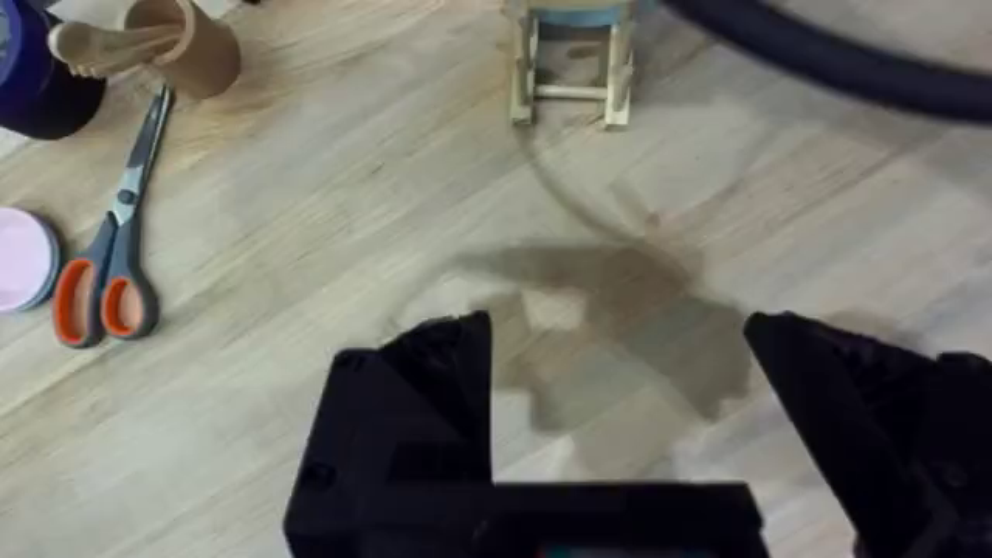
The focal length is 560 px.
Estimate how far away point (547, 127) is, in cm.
41.4
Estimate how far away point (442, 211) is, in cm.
41.7
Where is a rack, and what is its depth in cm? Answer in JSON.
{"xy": [617, 93], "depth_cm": 39.3}
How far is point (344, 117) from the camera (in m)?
0.429
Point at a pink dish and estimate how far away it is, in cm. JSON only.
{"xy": [24, 258], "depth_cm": 43.5}
